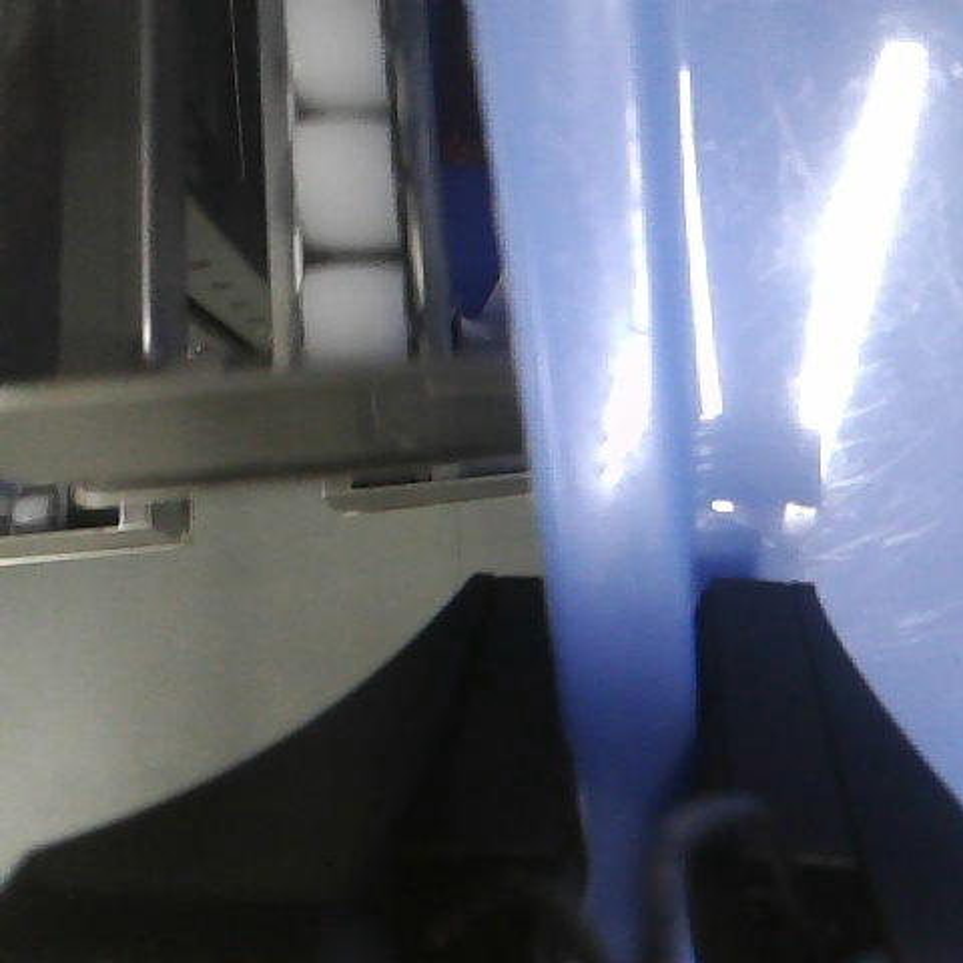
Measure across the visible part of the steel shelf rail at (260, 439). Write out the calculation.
Physical span ≈ 2.8 cm
Opposite edges: (257, 370), (262, 478)
Span in the image = √((262 − 257)² + (478 − 370)²) = 108 px
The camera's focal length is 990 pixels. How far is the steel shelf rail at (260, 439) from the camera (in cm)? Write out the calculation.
Depth = focal length × physical span / span in the image = 990 × 2.8 / 108 = 25.7 cm
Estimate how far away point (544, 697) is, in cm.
9.1
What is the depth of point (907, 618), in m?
0.156
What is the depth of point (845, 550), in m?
0.149
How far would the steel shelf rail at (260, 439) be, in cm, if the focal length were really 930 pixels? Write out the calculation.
Depth = focal length × physical span / span in the image = 930 × 2.8 / 108 = 24.1 cm
